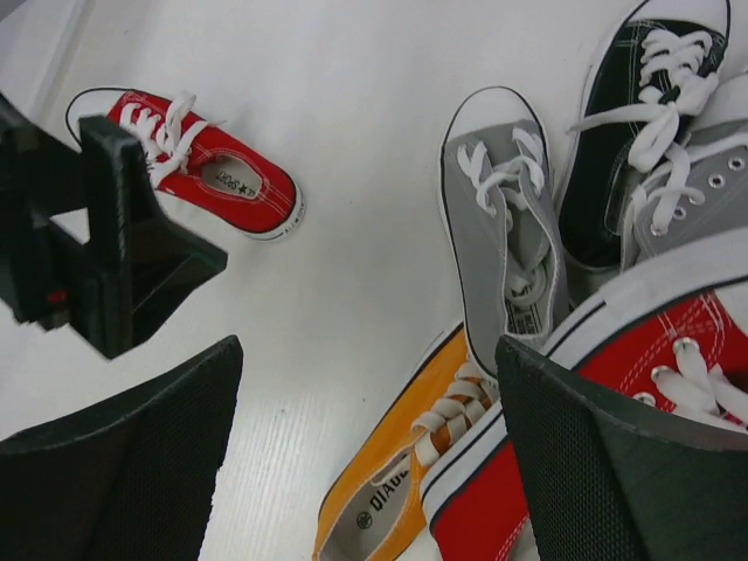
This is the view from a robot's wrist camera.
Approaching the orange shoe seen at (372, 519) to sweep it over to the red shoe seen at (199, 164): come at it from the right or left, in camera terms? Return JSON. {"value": "right"}
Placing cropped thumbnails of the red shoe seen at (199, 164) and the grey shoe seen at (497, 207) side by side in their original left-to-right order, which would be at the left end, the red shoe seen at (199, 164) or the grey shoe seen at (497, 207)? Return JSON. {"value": "the red shoe"}
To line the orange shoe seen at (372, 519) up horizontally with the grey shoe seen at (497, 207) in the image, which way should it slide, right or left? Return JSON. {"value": "right"}
